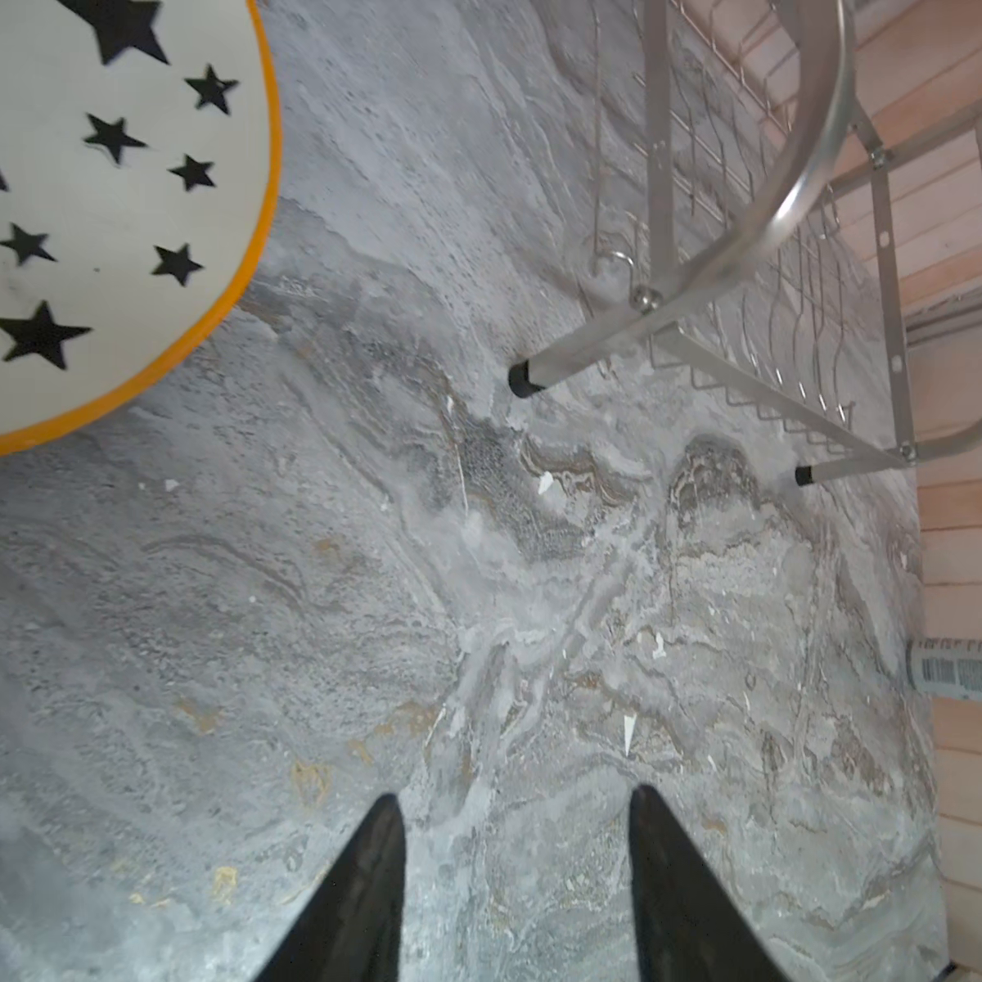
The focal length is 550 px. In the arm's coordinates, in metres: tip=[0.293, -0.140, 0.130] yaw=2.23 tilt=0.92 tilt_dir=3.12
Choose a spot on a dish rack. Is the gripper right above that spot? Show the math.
Dish rack: pixel (721, 274)
Where the gripper would land: (283, 730)
Offset right in the image ≈ 0.094 m
Offset up in the image ≈ 0.137 m
Image right, in the arm's axes = (cos(yaw), sin(yaw)) = (cos(2.23), sin(2.23)) = (-0.612, 0.790)
Image up, in the arm's axes = (-sin(yaw), cos(yaw)) = (-0.790, -0.612)
Move = offset right × image right + offset up × image up = 0.094 × (-0.612, 0.790) + 0.137 × (-0.790, -0.612) = (-0.166, -0.010) m
Target = tip + move = (0.293, -0.140) + (-0.166, -0.010) = (0.127, -0.150) m
Distance to move = √((-0.166)² + (-0.010)²) = 0.166 m
Lined up (within 0.02 m)? 0.166 ≥ 0.02, so no
